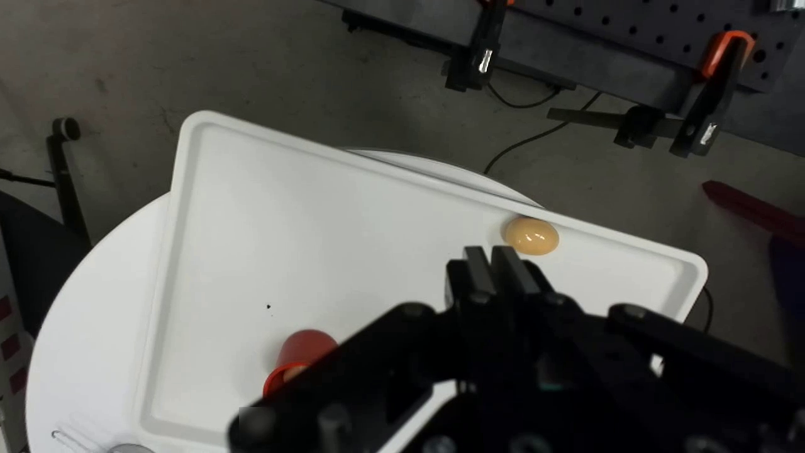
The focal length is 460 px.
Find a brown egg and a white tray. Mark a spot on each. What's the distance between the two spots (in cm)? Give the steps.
Brown egg: at (532, 236), depth ≈ 55.5 cm
White tray: at (314, 231), depth ≈ 58.6 cm
Difference in the image plane ≈ 26.8 cm
Depth difference = 58.6 - 55.5 = 3.1 cm
Total distance = √(difference in the image plane² + depth difference²) = √(26.8² + 3.1²) = 27.0 cm
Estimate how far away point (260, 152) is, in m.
0.552
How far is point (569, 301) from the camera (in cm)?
12.9
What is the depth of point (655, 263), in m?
0.603
